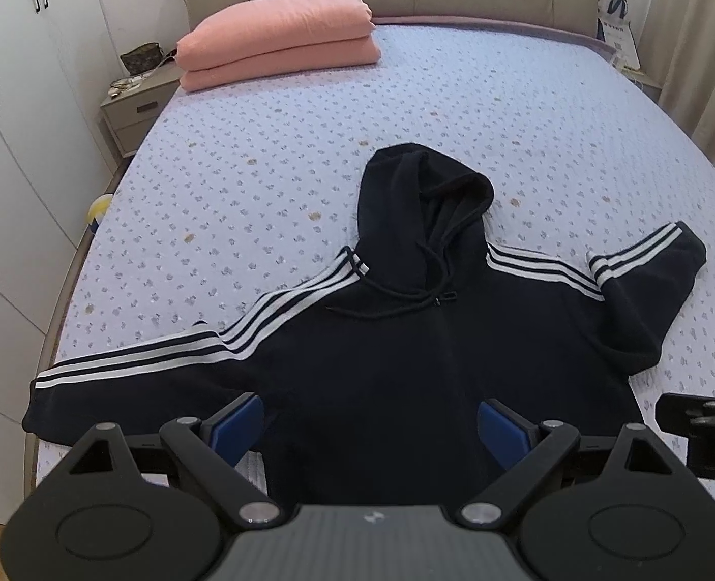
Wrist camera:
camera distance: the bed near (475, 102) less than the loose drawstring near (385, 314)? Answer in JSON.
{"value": false}
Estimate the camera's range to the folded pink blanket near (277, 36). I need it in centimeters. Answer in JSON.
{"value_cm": 90.4}
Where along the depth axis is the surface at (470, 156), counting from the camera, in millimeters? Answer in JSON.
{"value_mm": 721}
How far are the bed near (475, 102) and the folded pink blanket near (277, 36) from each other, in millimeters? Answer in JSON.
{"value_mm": 589}
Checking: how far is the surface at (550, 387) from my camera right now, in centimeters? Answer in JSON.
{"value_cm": 43.4}
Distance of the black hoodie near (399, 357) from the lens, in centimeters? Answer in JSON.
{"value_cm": 47.0}
